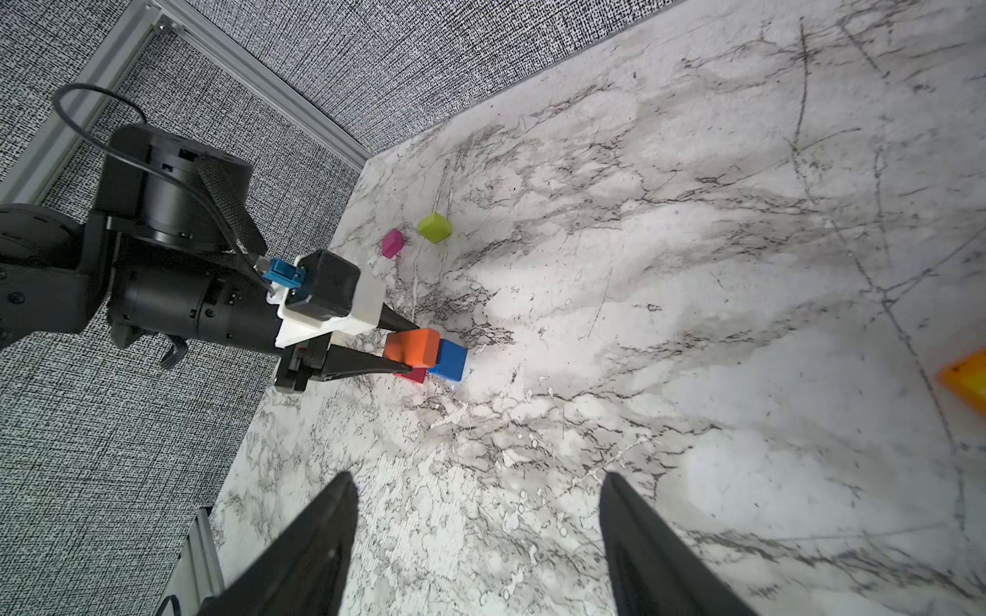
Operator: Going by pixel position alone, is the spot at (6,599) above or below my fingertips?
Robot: below
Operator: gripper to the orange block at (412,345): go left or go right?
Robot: left
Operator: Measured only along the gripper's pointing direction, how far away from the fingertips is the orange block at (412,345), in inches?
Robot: around 7.5 in
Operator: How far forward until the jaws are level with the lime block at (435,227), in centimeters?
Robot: around 34.3 cm
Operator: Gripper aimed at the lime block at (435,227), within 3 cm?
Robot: no
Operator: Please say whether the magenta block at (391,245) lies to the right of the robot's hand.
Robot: no
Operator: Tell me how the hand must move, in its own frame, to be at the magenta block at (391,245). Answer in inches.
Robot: left by 4.7 in; down by 2.9 in; forward by 16.1 in
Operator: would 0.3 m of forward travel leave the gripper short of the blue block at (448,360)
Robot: no
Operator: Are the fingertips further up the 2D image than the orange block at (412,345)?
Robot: no
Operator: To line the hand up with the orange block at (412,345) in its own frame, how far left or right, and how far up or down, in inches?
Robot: left by 2.2 in; down by 3.3 in
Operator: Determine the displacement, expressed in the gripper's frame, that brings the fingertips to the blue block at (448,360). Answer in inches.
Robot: left by 1.0 in; down by 4.0 in; forward by 7.5 in
